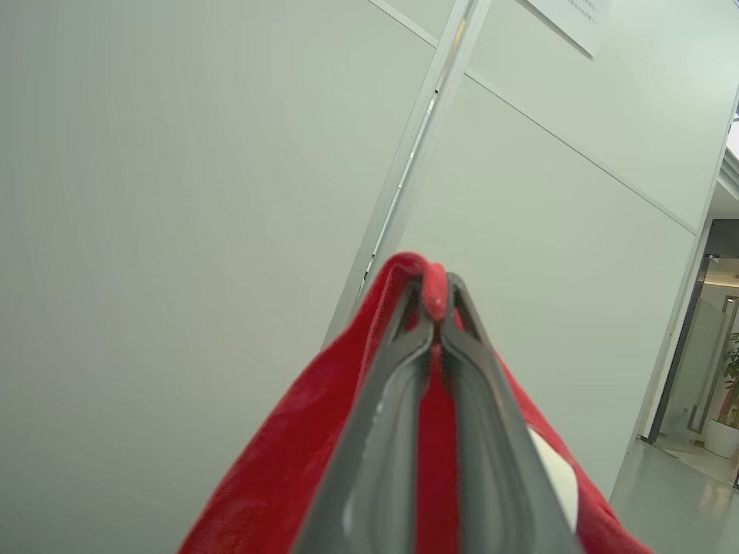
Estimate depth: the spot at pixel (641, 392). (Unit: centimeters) Depth: 109.9 centimeters.
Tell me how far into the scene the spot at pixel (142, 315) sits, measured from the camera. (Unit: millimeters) Somewhere near 654 millimeters.
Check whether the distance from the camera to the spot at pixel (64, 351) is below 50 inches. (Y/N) Y
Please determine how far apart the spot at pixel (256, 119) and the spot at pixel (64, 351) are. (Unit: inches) Around 18.7 inches.
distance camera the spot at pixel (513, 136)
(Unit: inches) About 33.2 inches.
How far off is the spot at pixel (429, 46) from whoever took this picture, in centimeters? About 74.1 centimeters.
